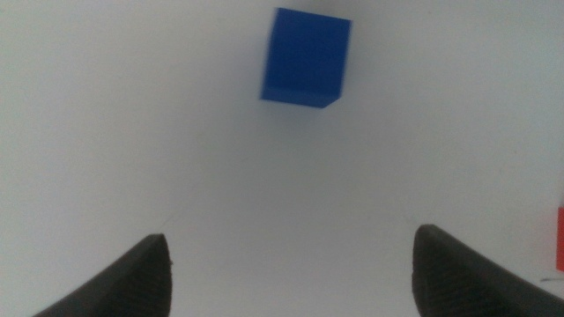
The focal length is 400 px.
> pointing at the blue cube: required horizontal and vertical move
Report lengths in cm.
1.0cm right / 4.3cm up
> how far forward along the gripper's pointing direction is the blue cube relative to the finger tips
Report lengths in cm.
14.9cm
